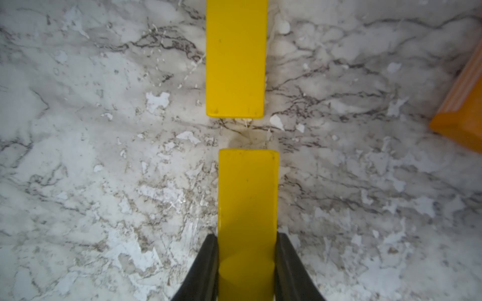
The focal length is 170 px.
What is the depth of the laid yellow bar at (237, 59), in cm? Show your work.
Real size ≈ 2.9 cm
Edge pixels: (206, 59), (265, 59)
Size in the image = 265 - 206 = 59 px
Depth = focal length * real size / size in the image = 170 * 2.9 / 59 = 8.4 cm
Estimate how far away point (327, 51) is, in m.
0.091
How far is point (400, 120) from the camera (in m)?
0.091
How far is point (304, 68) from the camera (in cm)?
9.3
